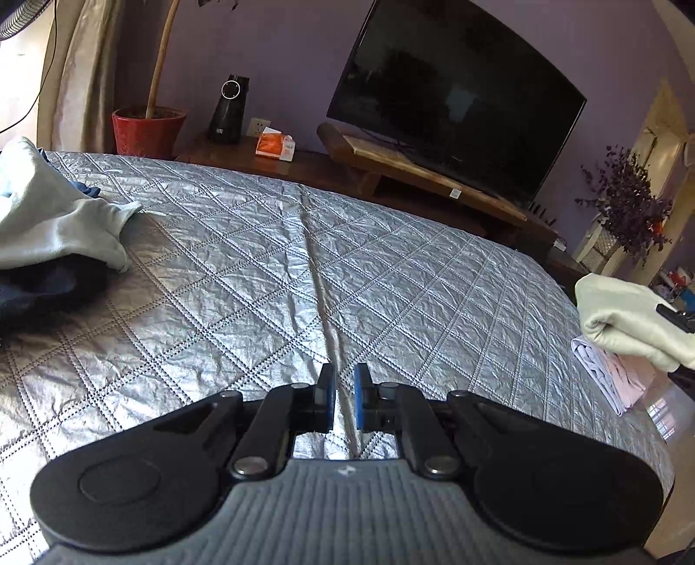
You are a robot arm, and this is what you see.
the surface at (425, 306) distance from viewpoint ... 386 millimeters
Euclidean distance the surface at (425, 306) to the surface at (194, 133) ... 1270 millimeters
the surface at (194, 133) camera depth ... 1147 millimeters
depth reading for the surface at (398, 118) ... 1049 millimeters
